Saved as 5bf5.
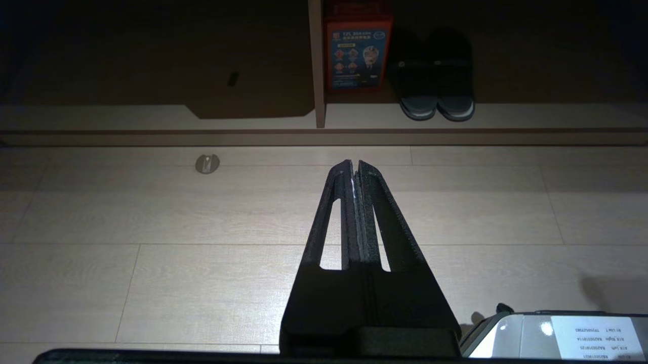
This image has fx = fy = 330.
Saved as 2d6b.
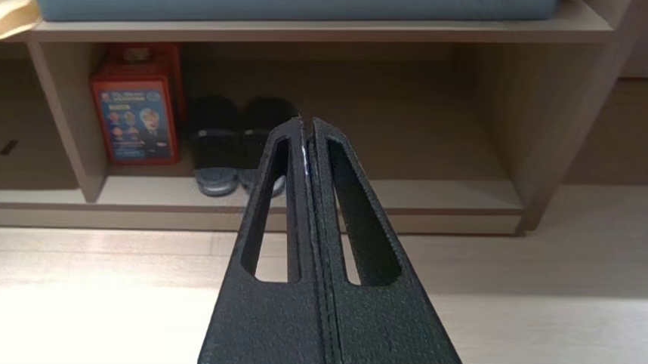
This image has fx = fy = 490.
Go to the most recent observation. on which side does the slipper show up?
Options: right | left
left
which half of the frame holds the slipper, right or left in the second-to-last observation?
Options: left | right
right
